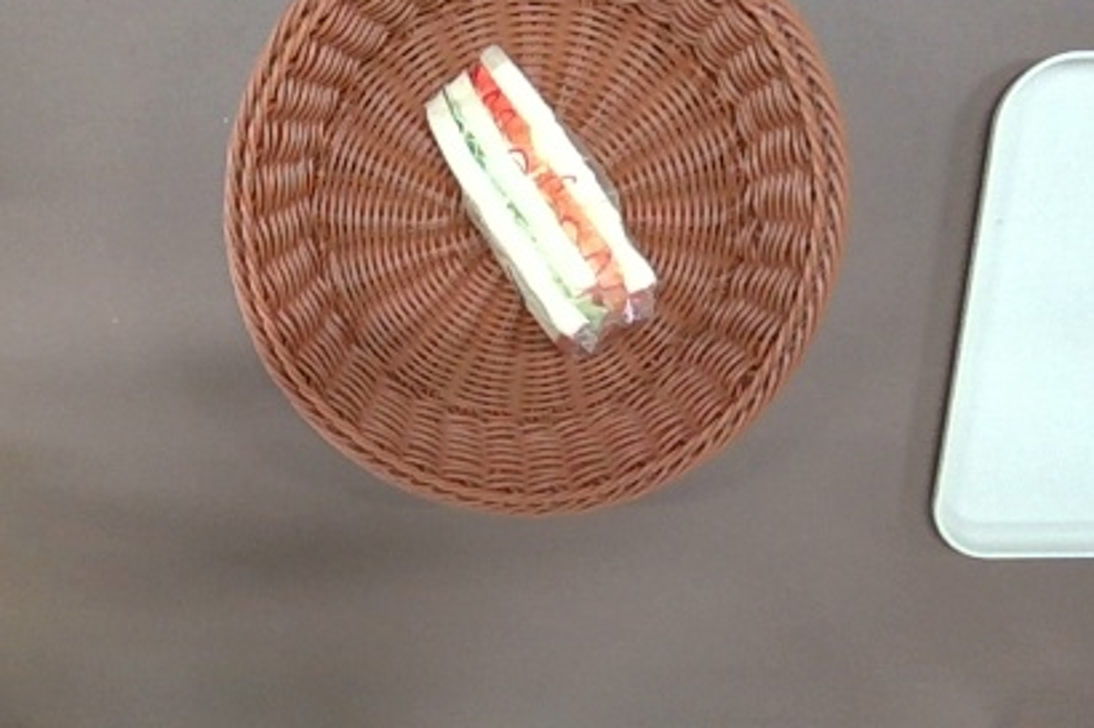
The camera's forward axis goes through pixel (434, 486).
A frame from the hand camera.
Please provide the camera-relative position of the sandwich as an (x, y, z) triple in inches, using the convention x right, y down, z forward. Answer: (1.8, -4.8, 17.6)
